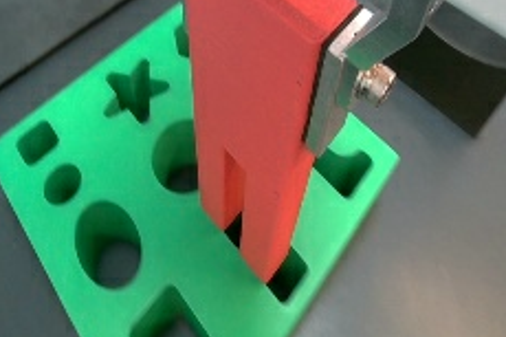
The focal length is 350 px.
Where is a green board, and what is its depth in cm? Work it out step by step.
Position in the image: (104, 166)
Edges: (20, 124), (304, 309)
Span in the image = √((304 - 20)² + (309 - 124)²) = 339 px
Physical span ≈ 24.3 cm
Depth = focal length · physical span / span in the image = 350 · 24.3 / 339 = 25.1 cm
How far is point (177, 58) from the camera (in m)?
0.315
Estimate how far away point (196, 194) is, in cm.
25.2
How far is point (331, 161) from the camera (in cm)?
28.0
